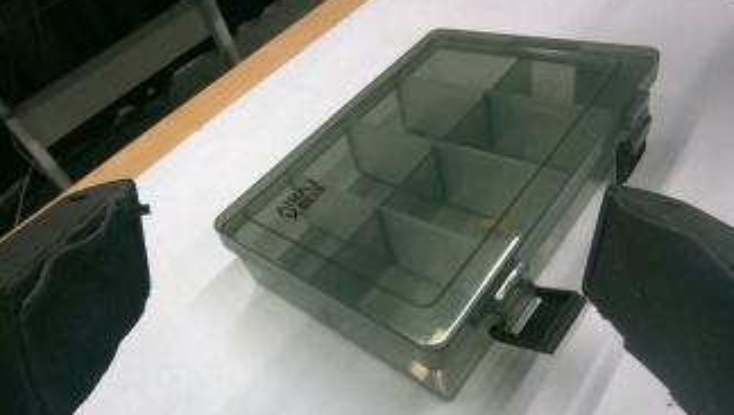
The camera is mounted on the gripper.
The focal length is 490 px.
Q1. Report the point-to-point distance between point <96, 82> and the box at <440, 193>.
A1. 1595 mm

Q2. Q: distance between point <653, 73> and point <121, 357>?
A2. 305 mm

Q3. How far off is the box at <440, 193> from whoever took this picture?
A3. 260 mm

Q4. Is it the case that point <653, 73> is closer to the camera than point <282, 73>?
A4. yes

